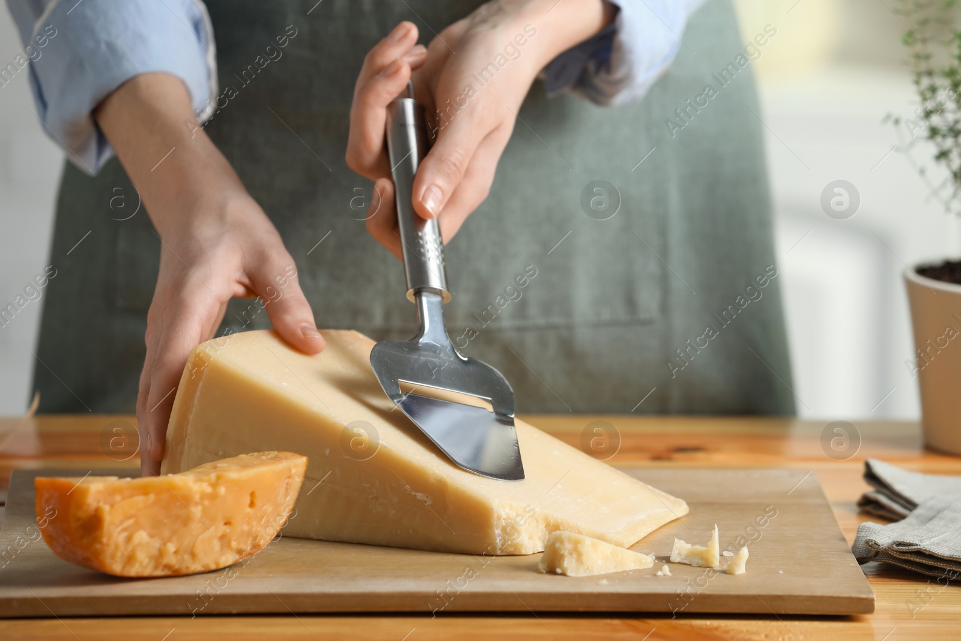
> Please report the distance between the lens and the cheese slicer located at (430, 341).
~29.5 in.
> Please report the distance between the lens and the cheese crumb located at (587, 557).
~25.3 in.
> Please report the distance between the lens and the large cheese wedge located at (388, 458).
~27.0 in.
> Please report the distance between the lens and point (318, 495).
~27.7 in.
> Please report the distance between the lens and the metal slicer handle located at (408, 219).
~30.3 in.
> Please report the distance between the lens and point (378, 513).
~27.3 in.
